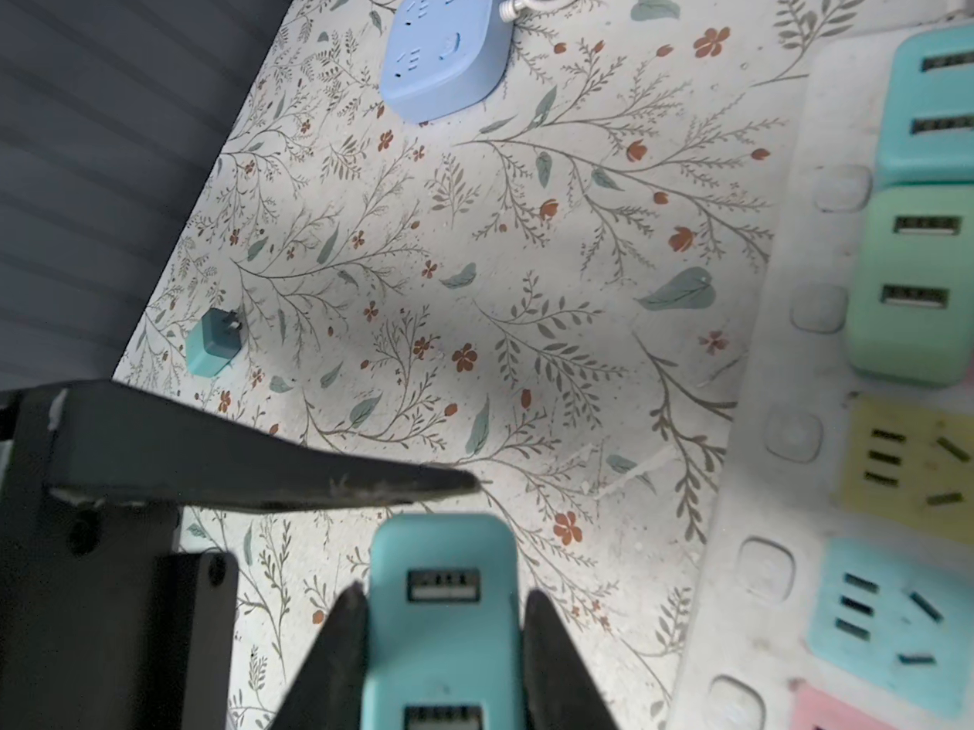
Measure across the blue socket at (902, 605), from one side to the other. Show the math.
Actual span ≈ 3.4 cm
Edge pixels: (875, 684), (917, 563)
Span in the image = √((917 - 875)² + (684 - 563)²) = 128 px
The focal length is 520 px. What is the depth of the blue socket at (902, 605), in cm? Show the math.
Distance from the camera = focal length × actual span / span in the image = 520 × 3.4 / 128 = 13.8 cm
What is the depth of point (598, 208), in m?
0.278
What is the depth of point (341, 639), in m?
0.079
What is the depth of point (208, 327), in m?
0.452
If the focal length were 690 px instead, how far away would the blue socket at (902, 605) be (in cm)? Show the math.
Distance from the camera = focal length × actual span / span in the image = 690 × 3.4 / 128 = 18.3 cm
